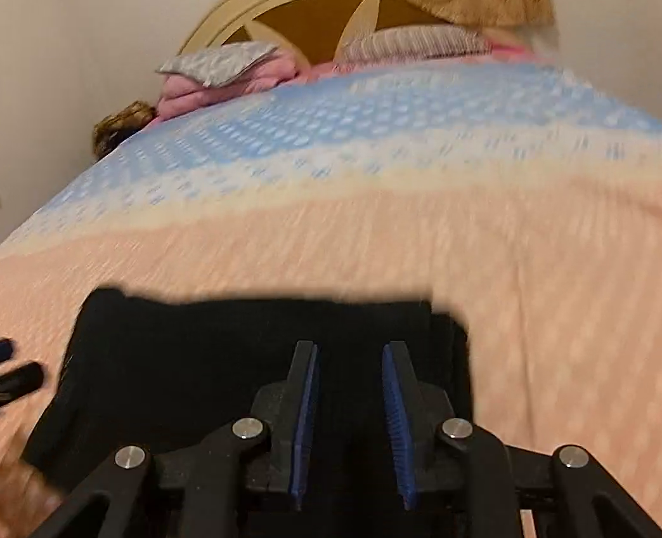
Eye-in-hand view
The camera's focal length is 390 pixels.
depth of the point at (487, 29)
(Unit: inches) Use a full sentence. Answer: Relative to the camera, the point at (487, 29) sits at a depth of 56.7 in.
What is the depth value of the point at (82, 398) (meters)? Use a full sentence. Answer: The camera sees the point at (82, 398) at a depth of 0.226 m.
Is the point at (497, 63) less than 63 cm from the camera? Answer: nope
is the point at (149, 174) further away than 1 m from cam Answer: nope
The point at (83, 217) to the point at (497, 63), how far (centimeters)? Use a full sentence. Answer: Measured in 3D, the distance from the point at (83, 217) to the point at (497, 63) is 126.0 cm.
